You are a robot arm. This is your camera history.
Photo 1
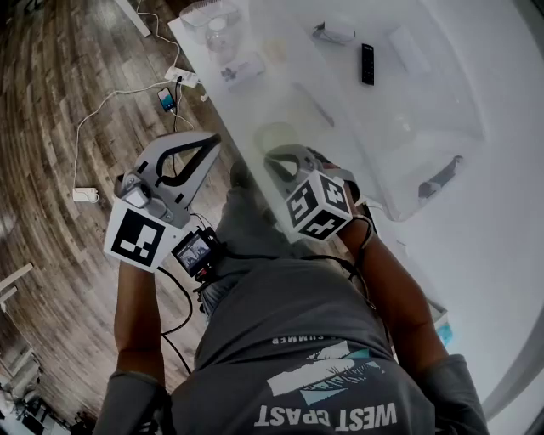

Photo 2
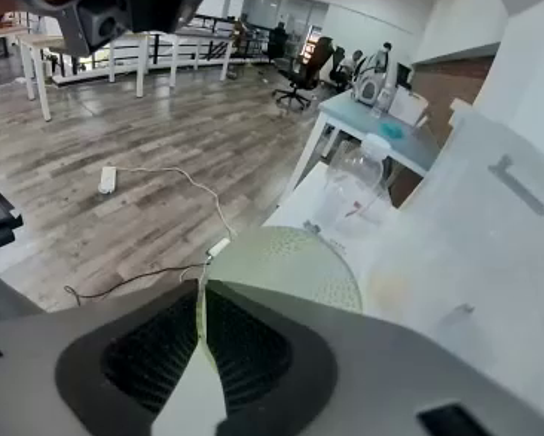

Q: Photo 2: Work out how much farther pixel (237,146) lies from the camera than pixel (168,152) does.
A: Roughly 0.41 m.
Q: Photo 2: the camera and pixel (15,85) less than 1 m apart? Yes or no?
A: No.
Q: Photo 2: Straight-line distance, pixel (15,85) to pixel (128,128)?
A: Roughly 2.28 m.
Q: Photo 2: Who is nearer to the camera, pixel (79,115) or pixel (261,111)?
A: Pixel (79,115).
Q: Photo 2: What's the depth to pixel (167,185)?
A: Roughly 1.47 m.
